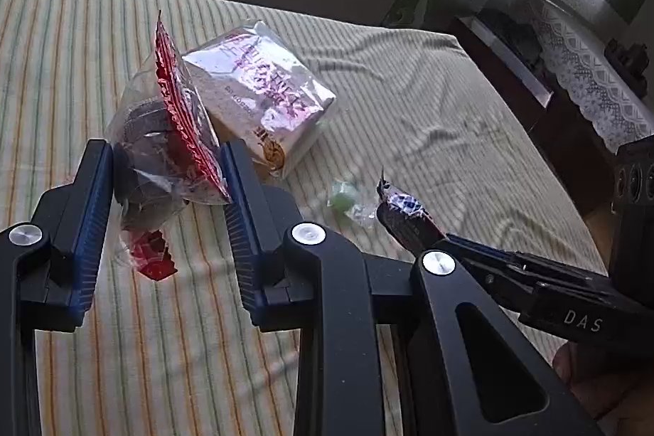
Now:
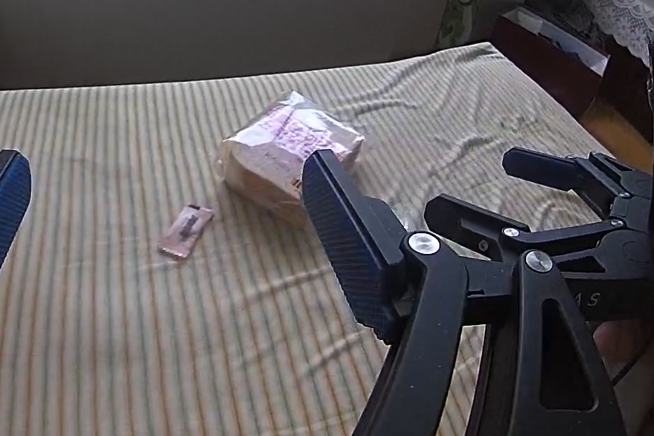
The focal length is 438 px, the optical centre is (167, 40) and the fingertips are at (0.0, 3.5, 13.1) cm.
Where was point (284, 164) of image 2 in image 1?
[246, 106]
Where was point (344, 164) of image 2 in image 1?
[306, 123]
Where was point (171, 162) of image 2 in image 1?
[96, 74]
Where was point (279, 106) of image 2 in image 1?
[244, 33]
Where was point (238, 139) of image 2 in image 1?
[192, 61]
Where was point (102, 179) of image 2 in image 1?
[3, 80]
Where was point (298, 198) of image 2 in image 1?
[258, 155]
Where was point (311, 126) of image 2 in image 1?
[280, 66]
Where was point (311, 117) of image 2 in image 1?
[279, 56]
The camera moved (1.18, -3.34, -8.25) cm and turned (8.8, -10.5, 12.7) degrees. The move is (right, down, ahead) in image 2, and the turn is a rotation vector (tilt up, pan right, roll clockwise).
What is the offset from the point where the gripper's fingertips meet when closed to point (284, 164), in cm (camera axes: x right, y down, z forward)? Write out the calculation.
Match in image 1: (246, 106)
Lens distortion: small
With the camera's turn undone = (246, 106) rotated by (-8.8, 10.5, -12.7) degrees = (358, 152)
Shift in x = 358 − 284 = 74 px
Pixels from centre = 358 − 167 = 191 px
Depth = (focal length × move right − pixels from centre × move ahead) / shift = (438 × 1.18 − 191 × (-8.25)) / 74 = (516.84 − (-1575.75)) / 74 = 2092.59 / 74 = 28.3 cm
Right of the camera ≈ 8.0 cm
Down from the camera ≈ 8.5 cm
From the fingertips = (right, down, depth) − fingertips = (8.0, 8.5, 28.3) − (0.0, 3.5, 13.1) = (8.0, 5.0, 15.2) cm
Between the fingers? no
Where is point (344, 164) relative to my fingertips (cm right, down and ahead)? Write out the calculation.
Match in image 1: (306, 123)
Lens distortion: too large to triangulate
Estimated depth ≈ 31.7 cm
Right of the camera ≈ 14.0 cm
Down from the camera ≈ 9.9 cm
From the fingertips = (right, down, depth) − fingertips = (14.0, 9.9, 31.7) − (0.0, 3.5, 13.1) = (14.0, 6.4, 18.6) cm
Between the fingers? no
